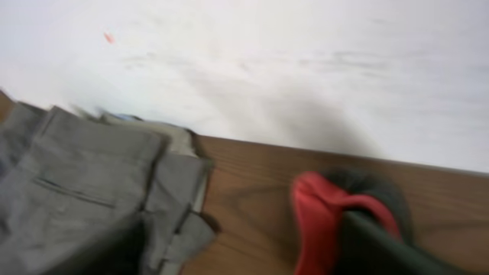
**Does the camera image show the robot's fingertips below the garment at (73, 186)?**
Yes.

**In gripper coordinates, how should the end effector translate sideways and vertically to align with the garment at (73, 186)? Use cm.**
Left by 21.4 cm, down by 11.6 cm.

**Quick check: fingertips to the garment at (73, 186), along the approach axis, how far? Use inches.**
6.9 in.

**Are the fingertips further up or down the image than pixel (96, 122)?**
Down.

